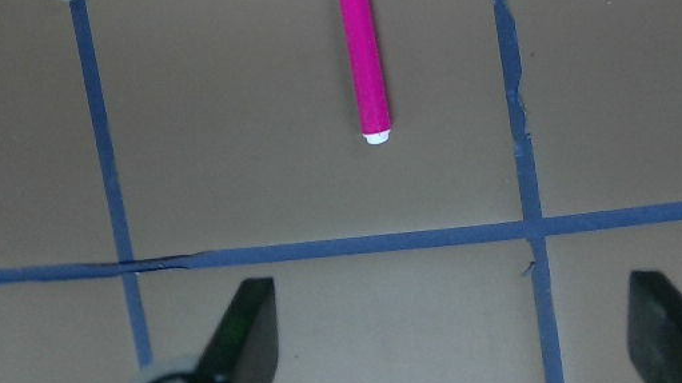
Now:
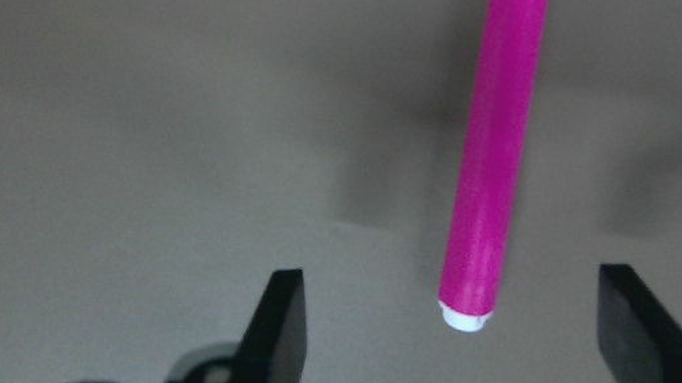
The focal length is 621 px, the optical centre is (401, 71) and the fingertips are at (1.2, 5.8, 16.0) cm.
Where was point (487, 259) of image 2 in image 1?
[380, 100]
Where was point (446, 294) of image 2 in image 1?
[365, 127]
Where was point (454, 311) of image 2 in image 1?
[371, 134]
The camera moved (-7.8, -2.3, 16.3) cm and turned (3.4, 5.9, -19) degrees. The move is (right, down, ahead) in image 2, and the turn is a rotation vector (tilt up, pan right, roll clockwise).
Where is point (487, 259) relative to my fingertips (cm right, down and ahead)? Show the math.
Match in image 1: (380, 100)
Lens distortion: small
Without the rotation = (380, 100) rotated by (-3.4, -5.9, 19) degrees = (302, 118)
Disparity in x = 302 - 487 = -185 px
Pixels from centre = 302 - 401 = -99 px
Depth = (focal length * move right - pixels from centre * move ahead) / disparity = (621 * (-7.8) - (-99) * 16.3) / (-185) = (-4843.8 - (-1613.7)) / (-185) = -3230.1 / (-185) = 17.5 cm
Right of the camera = (x - centre x) * depth / focal length = (487 - 401) * 17.5 / 621 = 2.4 cm
Down from the camera = (y - centre y) * depth / focal length = (259 - 71) * 17.5 / 621 = 5.3 cm
Offset = (right, down, depth) - fingertips = (2.4, 5.3, 17.5) - (1.2, 5.8, 16.0) = (1.2, -0.5, 1.5) cm
Between the fingers? no
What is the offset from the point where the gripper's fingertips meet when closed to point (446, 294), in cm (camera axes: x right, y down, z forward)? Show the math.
Match in image 1: (365, 127)
Lens distortion: small
Without the rotation = (365, 127) rotated by (-3.4, -5.9, 19) degrees = (278, 139)
Disparity in x = 278 - 446 = -168 px
Pixels from centre = 278 - 401 = -123 px
Depth = (focal length * move right - pixels from centre * move ahead) / disparity = (621 * (-7.8) - (-123) * 16.3) / (-168) = (-4843.8 - (-2004.9)) / (-168) = -2838.9 / (-168) = 16.9 cm
Right of the camera = (x - centre x) * depth / focal length = (446 - 401) * 16.9 / 621 = 1.2 cm
Down from the camera = (y - centre y) * depth / focal length = (294 - 71) * 16.9 / 621 = 6.1 cm
Offset = (right, down, depth) - fingertips = (1.2, 6.1, 16.9) - (1.2, 5.8, 16.0) = (0.0, 0.3, 0.9) cm
Between the fingers? maybe
